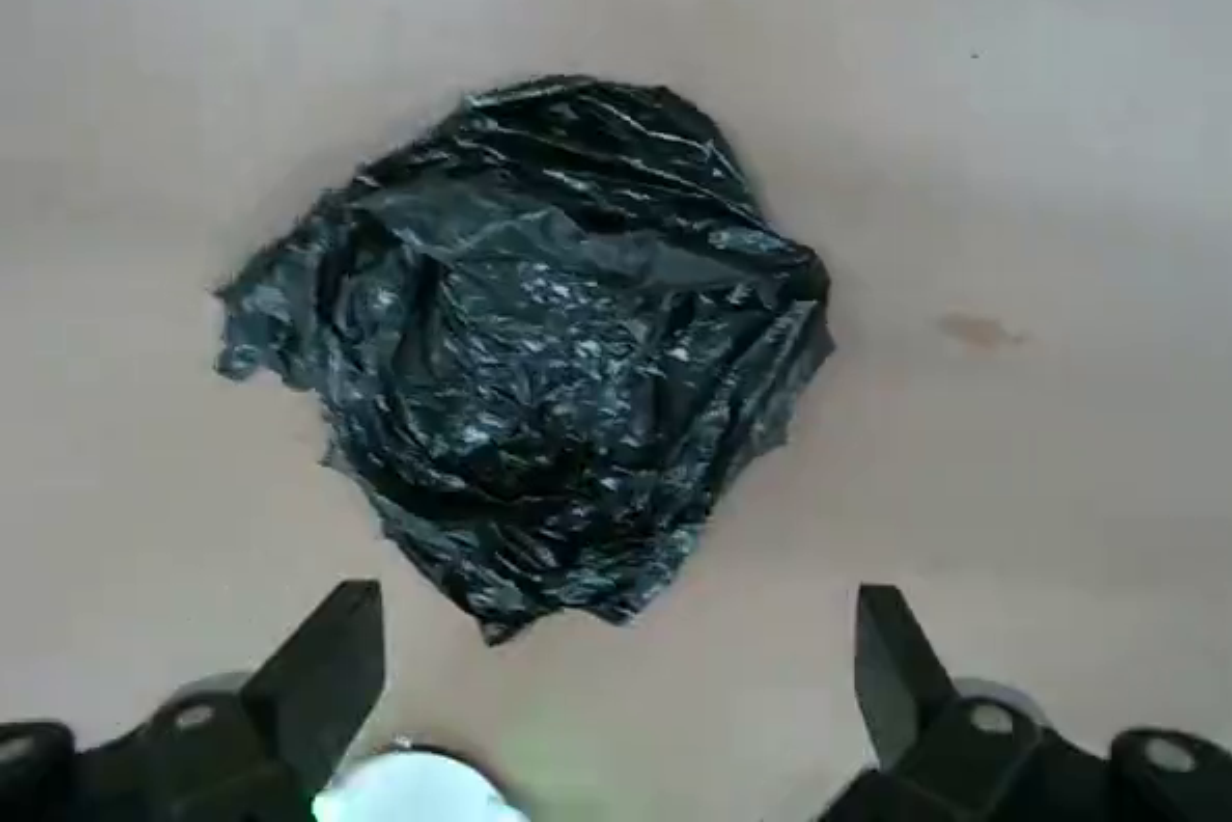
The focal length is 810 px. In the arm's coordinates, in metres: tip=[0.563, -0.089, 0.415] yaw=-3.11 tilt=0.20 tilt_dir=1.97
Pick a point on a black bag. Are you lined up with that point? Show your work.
Black bag: pixel (550, 322)
Spot straight below the gripper: (622, 264)
Offset right in the image ~ -0.051 m
Offset up in the image ~ -0.066 m
Image right, in the arm's axes = (cos(yaw), sin(yaw)) = (cos(-3.11), sin(-3.11)) = (-1.000, -0.032)
Image up, in the arm's axes = (-sin(yaw), cos(yaw)) = (0.032, -1.000)
Move = offset right * image right + offset up * image up = -0.051 * (-1.000, -0.032) + (-0.066) * (0.032, -1.000) = (0.049, 0.068) m
Goal = tip + move = (0.563, -0.089) + (0.049, 0.068) = (0.612, -0.021) m
Length of the move = sqrt(0.049**2 + 0.068**2) = 0.084 m
Lined up (within 0.02 m)? 0.084 >= 0.02, so no
